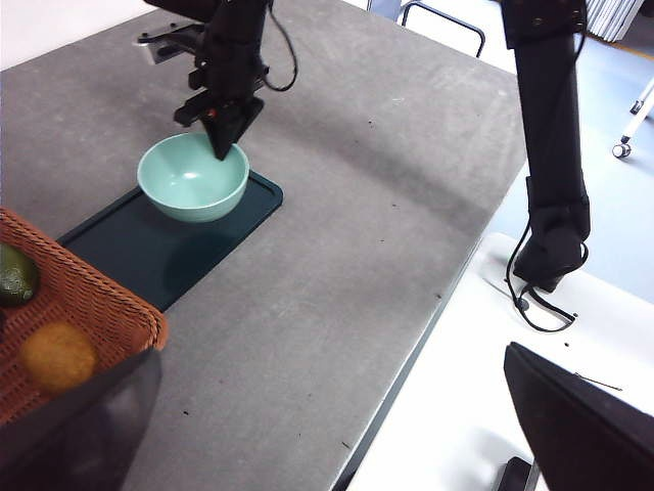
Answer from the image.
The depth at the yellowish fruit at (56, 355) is 0.418 meters.
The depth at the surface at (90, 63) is 0.795 meters.
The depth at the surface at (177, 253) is 0.569 meters.
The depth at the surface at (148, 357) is 0.116 meters.
